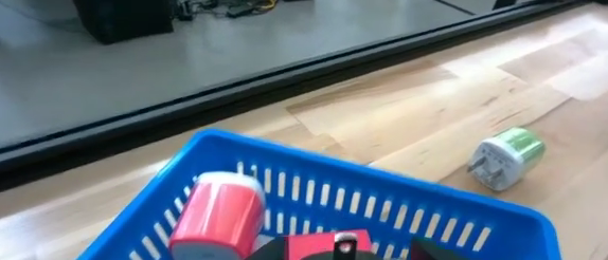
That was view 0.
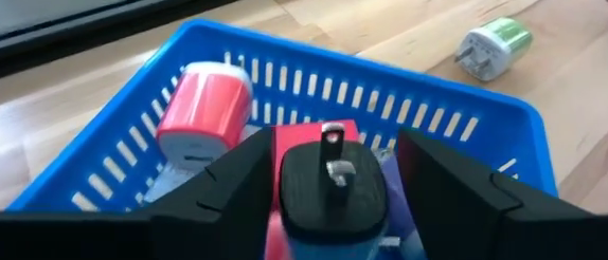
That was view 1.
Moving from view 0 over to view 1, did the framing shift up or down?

down

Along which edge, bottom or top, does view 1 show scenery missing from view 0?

bottom

